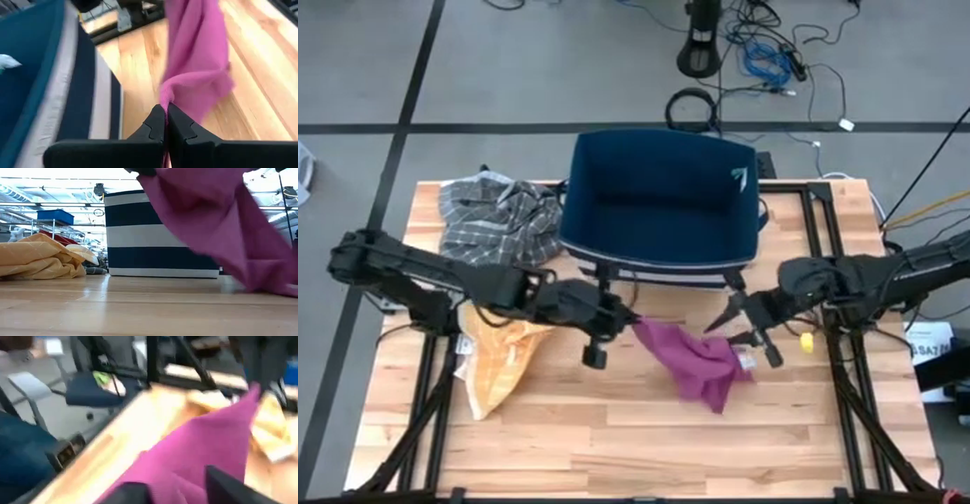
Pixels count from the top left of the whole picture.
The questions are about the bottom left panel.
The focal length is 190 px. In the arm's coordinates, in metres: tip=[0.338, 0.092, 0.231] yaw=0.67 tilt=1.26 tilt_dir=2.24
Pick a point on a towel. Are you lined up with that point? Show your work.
Towel: at (198, 450)
Where the gripper would land if it went straight down: (179, 485)
Error right in the image ≈ 0.016 m
Error up in the image ≈ 0.033 m
Image right, in the arm's axes = (cos(yaw), sin(yaw)) = (cos(0.67), sin(0.67)) = (0.784, 0.621)
Image up, in the arm's axes = (-sin(yaw), cos(yaw)) = (-0.621, 0.784)
Move = error right × image right + error up × image up = 0.016 × (0.784, 0.621) + 0.033 × (-0.621, 0.784) = (-0.008, 0.036) m
New position = tip + move = (0.338, 0.092) + (-0.008, 0.036) = (0.330, 0.128) m
Length of the move = √((-0.008)² + 0.036²) = 0.037 m
Lined up (within 0.02 m)? 0.037 ≥ 0.02, so no
